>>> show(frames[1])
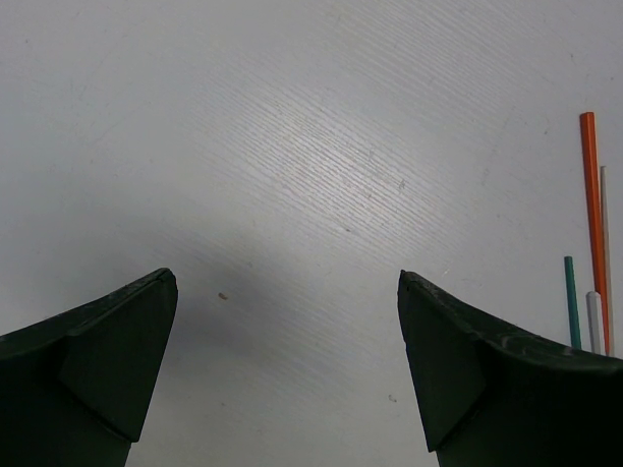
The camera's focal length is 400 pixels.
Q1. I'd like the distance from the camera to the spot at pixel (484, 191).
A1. 302 millimeters

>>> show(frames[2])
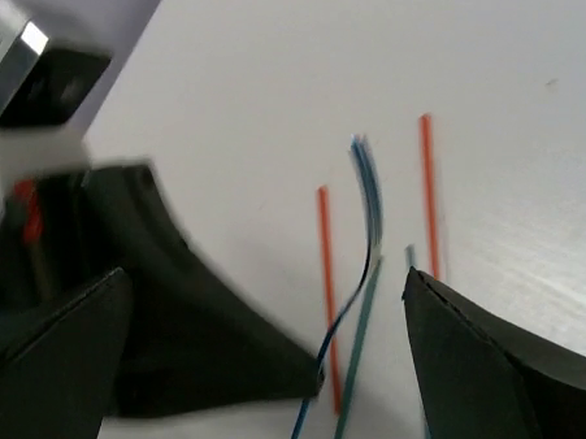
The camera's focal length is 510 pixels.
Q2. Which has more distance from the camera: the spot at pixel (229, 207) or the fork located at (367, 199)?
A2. The spot at pixel (229, 207)

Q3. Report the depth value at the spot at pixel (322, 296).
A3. 422 millimeters

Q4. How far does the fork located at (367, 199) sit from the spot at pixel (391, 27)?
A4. 167 millimeters

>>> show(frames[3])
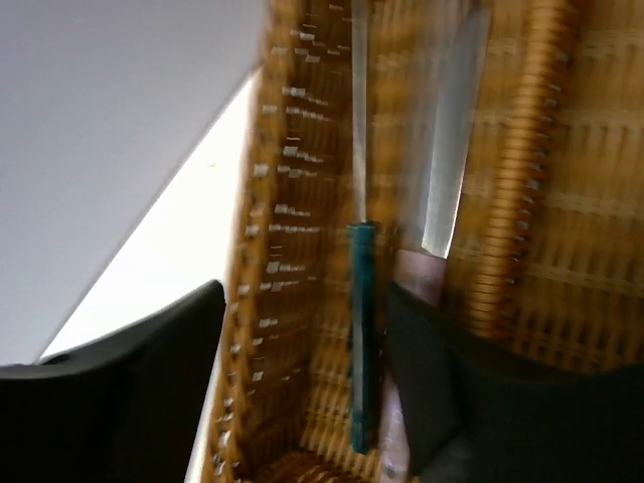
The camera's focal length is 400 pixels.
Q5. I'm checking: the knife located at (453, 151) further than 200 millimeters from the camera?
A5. No

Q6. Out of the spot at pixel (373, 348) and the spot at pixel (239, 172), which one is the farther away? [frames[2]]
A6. The spot at pixel (239, 172)

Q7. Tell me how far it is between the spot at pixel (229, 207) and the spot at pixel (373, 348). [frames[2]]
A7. 203 millimeters

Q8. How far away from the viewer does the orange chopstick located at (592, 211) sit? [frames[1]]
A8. 312 millimeters

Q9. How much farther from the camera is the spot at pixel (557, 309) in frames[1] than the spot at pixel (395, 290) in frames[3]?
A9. 178 millimeters

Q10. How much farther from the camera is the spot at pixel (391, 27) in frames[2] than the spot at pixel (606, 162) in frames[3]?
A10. 327 millimeters

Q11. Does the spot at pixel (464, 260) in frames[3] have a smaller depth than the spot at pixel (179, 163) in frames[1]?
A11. Yes

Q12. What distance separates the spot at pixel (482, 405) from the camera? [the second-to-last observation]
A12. 92 millimeters

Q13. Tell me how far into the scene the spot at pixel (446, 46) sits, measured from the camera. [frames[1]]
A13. 293 millimeters

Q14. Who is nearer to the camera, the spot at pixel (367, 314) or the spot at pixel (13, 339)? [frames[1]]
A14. The spot at pixel (13, 339)

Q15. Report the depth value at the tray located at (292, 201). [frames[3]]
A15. 181 millimeters

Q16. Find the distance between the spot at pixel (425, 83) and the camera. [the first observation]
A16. 292 millimeters

